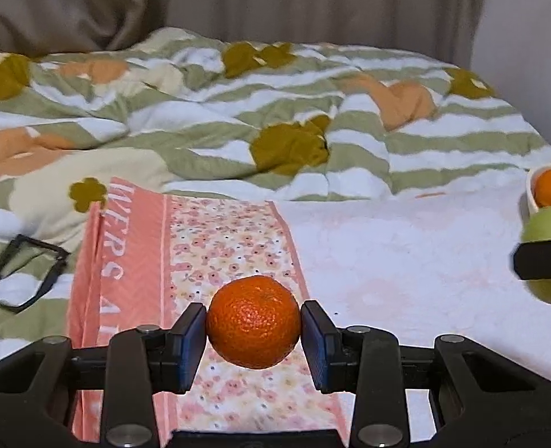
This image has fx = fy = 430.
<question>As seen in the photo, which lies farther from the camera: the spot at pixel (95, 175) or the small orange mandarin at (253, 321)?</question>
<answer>The spot at pixel (95, 175).</answer>
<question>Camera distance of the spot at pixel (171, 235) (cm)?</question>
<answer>I'd say 38.6 cm.</answer>
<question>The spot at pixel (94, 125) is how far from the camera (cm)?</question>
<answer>Around 82.0 cm.</answer>
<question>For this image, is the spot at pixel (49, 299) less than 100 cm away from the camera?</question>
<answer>Yes.</answer>
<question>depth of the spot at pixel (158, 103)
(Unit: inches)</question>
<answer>34.1 in.</answer>
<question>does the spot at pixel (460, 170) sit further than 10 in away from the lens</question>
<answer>Yes.</answer>
